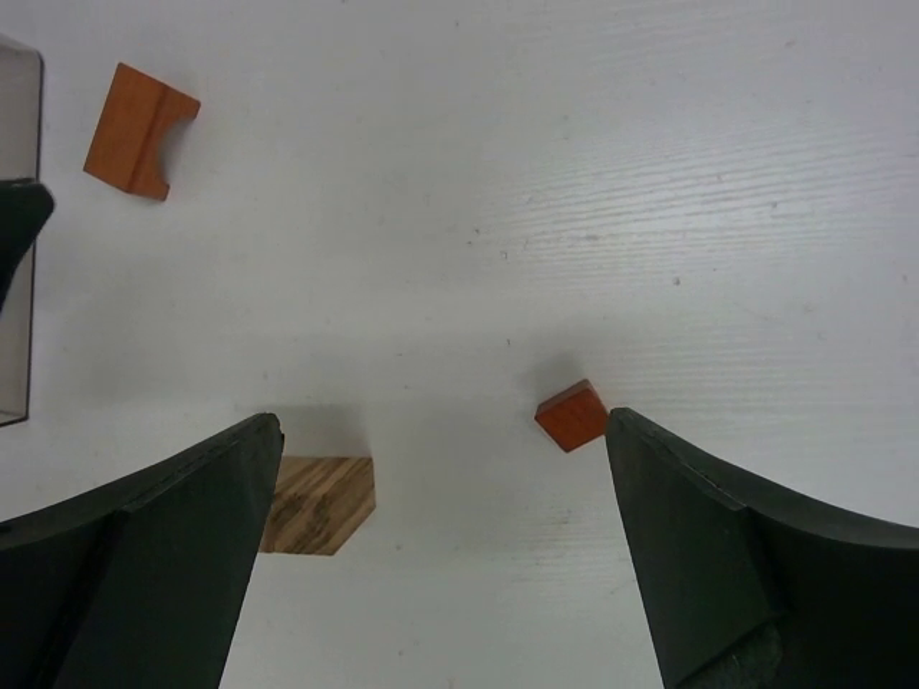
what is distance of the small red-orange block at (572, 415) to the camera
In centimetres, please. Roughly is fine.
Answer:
~27 cm
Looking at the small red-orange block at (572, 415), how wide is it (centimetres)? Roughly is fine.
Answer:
~3 cm
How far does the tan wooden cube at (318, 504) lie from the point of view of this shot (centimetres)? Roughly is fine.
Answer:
~26 cm
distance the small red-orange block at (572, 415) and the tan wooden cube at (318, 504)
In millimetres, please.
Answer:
~125 mm
